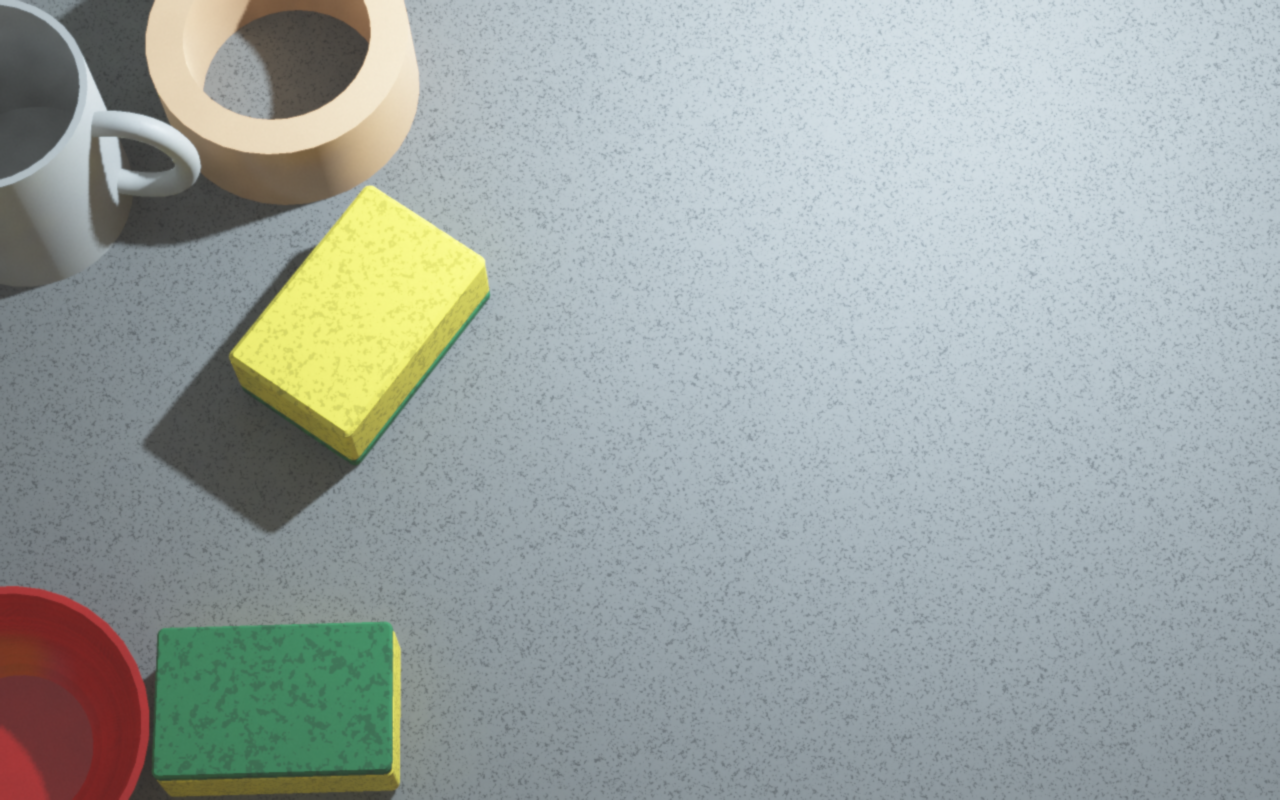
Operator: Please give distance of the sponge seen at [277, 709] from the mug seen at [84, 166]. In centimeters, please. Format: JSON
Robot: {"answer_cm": 23}
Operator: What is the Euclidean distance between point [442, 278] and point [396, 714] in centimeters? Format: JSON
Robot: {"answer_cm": 17}
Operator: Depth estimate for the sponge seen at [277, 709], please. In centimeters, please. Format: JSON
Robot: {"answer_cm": 101}
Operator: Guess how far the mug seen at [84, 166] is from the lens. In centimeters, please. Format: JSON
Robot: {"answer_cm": 106}
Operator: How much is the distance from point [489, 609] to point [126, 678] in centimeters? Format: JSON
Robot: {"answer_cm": 14}
